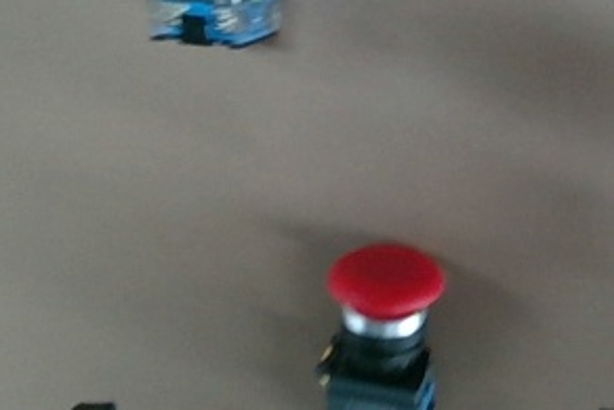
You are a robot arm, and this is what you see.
Before I do anything, I need to know how wide the red button is. (in m) Round it. Number only.
0.04
How far is the red button from me, looking through this camera? (in m) Round it. Number only.
0.27
